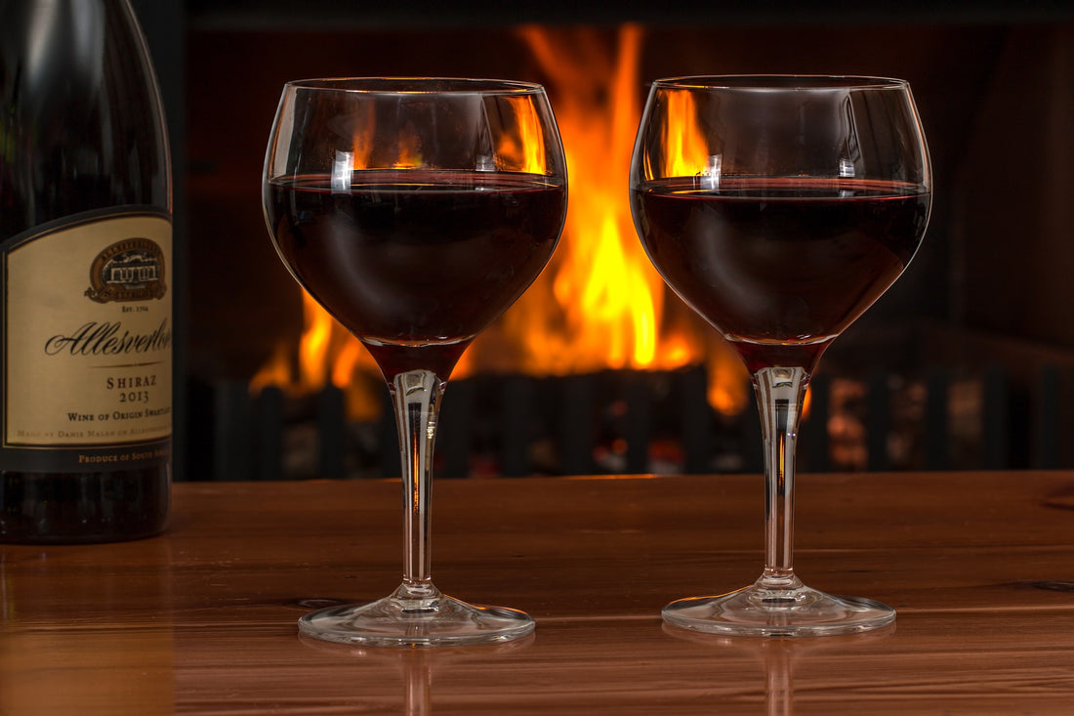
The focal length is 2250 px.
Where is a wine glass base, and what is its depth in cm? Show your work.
Position in the image: (417, 622)
Endpoints: (299, 622), (533, 622)
Size in pixels = 533 − 299 = 234 px
Physical size ≈ 7.6 cm
Depth = focal length × physical size ÷ size in pixels = 2250 × 7.6 ÷ 234 = 73.1 cm
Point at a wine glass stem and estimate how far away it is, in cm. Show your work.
Position in the image: (417, 473)
Endpoints: (417, 598), (419, 370)
Size in pixels = √((419 − 417)² + (598 − 370)²) = 228 px
Physical size ≈ 7.5 cm
Depth = focal length × physical size ÷ size in pixels = 2250 × 7.5 ÷ 228 = 74.0 cm
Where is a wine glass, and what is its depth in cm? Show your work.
Position in the image: (417, 271)
Endpoints: (417, 77), (417, 645)
Size in pixels = 645 − 77 = 568 px
Physical size ≈ 18.4 cm
Depth = focal length × physical size ÷ size in pixels = 2250 × 18.4 ÷ 568 = 72.9 cm
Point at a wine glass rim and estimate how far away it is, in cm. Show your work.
Position in the image: (417, 85)
Endpoints: (283, 85), (544, 87)
Size in pixels = √((544 − 283)² + (87 − 85)²) = 261 px
Physical size ≈ 8.5 cm
Depth = focal length × physical size ÷ size in pixels = 2250 × 8.5 ÷ 261 = 73.3 cm
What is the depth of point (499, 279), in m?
0.740
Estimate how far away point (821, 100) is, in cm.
73.5
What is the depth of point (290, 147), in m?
0.733
